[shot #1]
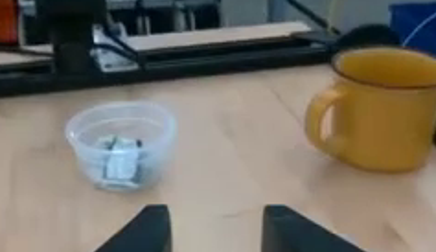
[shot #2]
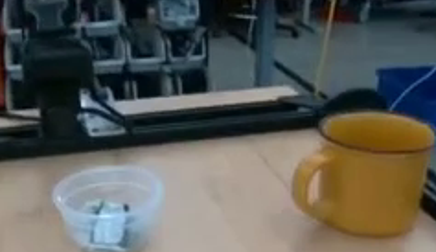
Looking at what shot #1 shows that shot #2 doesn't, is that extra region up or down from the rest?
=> down
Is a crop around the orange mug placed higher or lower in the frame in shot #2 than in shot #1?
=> lower
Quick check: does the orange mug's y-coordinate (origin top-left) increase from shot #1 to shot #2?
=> yes
